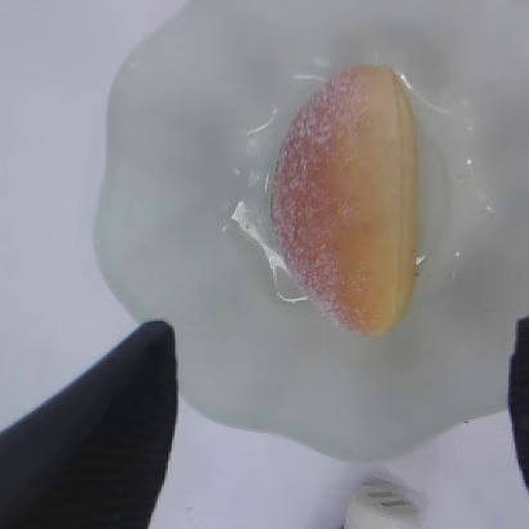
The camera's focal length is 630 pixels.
Query: What's the distance from the claw tips to the bread? A rough figure will do. Spell it out.
Result: fourteen centimetres
